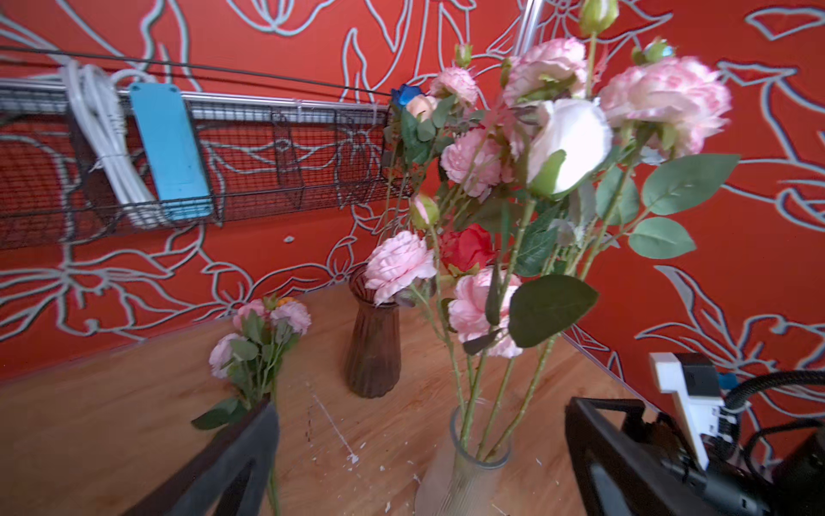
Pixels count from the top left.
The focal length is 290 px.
Prompt: If the image were flipped left-to-right, on which side of the pink peony at (399,262) would the pink bloom at (554,59) be, left or right?
1. left 2. right
Response: 1. left

Prompt: If a robot sorting these two by position mixed up its rule and ordered them left-to-right instead of right-to-left, which comes first, the pink bloom at (554,59) or the vase at (374,355)?
1. the pink bloom 2. the vase
Response: 2. the vase

